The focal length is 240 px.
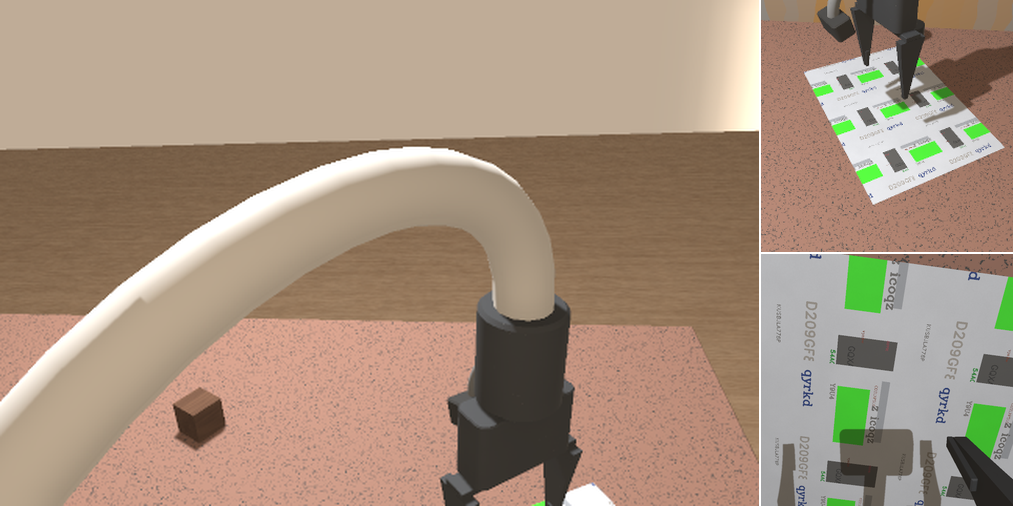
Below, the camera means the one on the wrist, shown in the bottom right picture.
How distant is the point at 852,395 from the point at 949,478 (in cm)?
9.9

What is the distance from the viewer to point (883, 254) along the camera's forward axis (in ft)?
0.453

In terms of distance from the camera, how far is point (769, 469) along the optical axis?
176mm

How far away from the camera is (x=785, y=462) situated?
175mm

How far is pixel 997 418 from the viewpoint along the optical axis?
17.1cm

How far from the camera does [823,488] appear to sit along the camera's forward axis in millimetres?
183

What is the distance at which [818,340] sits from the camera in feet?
0.493

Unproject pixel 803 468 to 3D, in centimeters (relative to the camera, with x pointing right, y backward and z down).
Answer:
(-6.4, -17.7, 6.8)

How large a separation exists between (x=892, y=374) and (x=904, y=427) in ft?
0.135

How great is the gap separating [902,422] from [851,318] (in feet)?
0.261

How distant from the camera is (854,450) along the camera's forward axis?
174 mm

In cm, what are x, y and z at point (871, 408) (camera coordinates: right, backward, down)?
(-1.1, -16.5, 2.0)

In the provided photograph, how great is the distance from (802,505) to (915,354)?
0.150m

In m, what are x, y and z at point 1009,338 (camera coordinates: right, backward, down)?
(0.077, -0.155, -0.026)

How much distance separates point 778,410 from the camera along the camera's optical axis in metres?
0.163

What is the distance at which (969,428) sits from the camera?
17.2 cm
